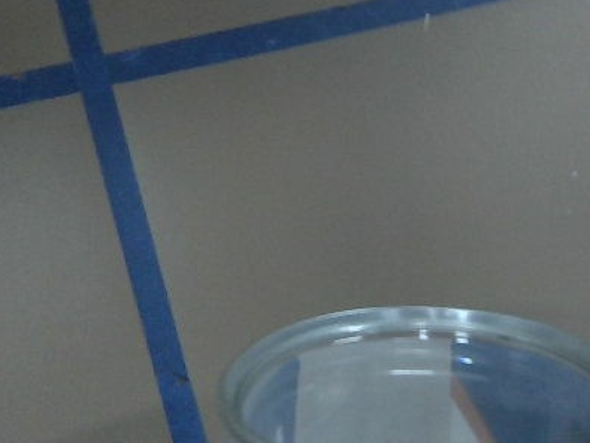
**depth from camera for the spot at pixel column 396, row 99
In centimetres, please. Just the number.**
22.7

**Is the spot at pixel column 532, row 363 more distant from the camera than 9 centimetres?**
yes

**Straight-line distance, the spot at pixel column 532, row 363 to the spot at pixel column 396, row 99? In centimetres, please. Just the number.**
9.4

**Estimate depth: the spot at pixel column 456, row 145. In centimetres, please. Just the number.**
22.9

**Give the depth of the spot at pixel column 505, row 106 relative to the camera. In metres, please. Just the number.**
0.230

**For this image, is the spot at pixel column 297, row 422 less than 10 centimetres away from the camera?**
no

